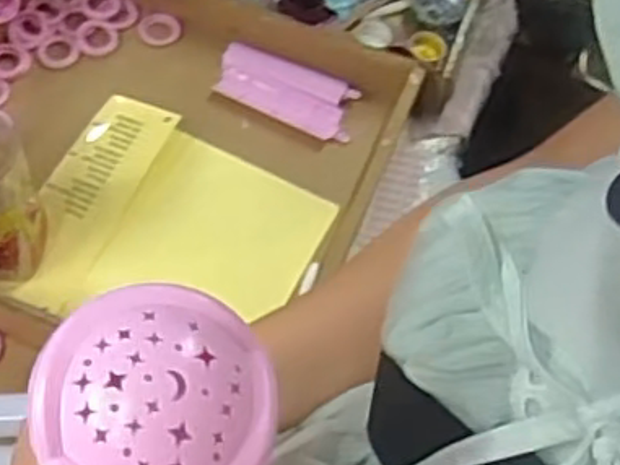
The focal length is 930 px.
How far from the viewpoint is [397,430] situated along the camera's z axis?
0.318 metres

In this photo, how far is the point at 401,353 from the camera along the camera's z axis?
1.043 feet

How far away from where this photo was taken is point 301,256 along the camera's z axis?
2.497 feet

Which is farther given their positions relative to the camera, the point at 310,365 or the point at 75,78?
the point at 75,78

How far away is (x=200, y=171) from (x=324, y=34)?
17.2cm

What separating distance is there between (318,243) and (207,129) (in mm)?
138

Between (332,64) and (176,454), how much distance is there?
26.28 inches

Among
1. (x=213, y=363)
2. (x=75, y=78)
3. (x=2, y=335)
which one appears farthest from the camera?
(x=75, y=78)

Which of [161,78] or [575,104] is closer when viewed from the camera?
[161,78]

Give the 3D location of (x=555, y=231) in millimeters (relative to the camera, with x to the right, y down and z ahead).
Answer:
(75, 0, 295)

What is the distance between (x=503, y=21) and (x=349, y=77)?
0.158 metres

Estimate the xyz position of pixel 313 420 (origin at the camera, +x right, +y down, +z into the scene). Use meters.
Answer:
(0.001, 0.094, 0.470)

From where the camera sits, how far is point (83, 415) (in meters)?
0.192

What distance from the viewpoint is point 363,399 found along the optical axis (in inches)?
17.77

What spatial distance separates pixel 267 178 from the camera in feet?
2.557

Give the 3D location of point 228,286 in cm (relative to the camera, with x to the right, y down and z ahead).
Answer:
(-6.7, 4.4, 74.9)

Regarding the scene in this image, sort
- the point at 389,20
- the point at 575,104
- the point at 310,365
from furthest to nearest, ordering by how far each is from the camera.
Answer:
1. the point at 575,104
2. the point at 389,20
3. the point at 310,365

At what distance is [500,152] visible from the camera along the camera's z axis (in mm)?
1173

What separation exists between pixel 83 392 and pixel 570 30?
3.638ft

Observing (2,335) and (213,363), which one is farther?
(2,335)

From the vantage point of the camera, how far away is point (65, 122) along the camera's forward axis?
2.540 ft

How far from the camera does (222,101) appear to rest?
0.806m

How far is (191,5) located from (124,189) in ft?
0.633
